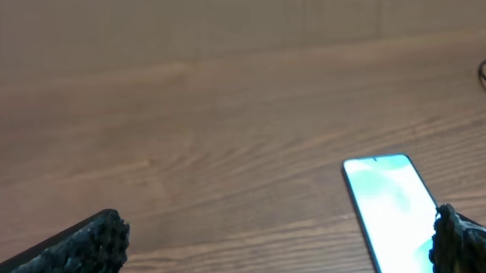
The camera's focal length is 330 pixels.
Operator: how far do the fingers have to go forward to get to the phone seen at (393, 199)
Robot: 0.176 metres.
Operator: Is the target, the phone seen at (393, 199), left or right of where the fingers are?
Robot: Right, judging by the image.
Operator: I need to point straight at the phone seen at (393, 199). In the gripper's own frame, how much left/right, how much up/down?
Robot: You'd move 0.107 metres right and 0.144 metres down.
